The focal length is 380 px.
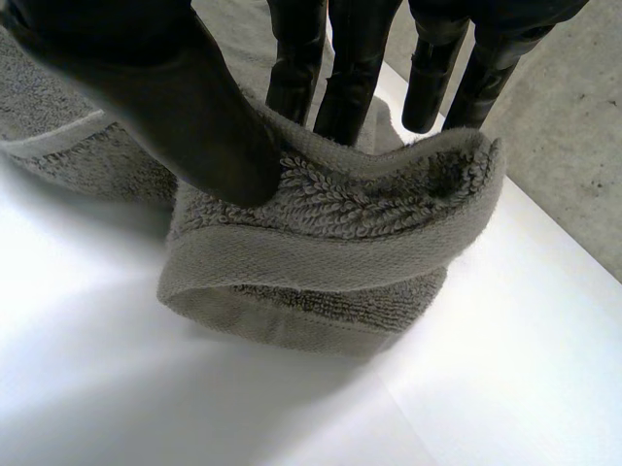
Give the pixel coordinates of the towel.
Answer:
(330,252)

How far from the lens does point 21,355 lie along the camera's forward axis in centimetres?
14.6

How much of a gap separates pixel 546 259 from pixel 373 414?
37.8 cm

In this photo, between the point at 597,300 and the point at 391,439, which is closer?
the point at 391,439

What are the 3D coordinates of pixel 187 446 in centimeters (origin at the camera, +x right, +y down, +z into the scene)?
(-4.8, 8.6, 15.0)

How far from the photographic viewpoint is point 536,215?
0.573m

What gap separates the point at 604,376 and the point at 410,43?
64.1cm

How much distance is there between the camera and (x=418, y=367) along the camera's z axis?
0.795 feet

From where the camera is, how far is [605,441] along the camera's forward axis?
0.285m

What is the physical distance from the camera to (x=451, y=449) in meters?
0.214

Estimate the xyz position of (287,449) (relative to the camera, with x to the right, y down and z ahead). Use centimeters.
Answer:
(-0.9, 9.6, 16.6)

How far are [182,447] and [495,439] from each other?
0.627 feet

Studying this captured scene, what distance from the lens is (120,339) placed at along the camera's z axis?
165 mm

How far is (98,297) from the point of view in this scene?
17.1cm

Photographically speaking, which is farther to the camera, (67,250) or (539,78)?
(539,78)

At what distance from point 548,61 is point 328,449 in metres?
0.658

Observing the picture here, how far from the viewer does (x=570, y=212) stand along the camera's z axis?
58.8cm

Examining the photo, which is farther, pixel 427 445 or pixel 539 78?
pixel 539 78
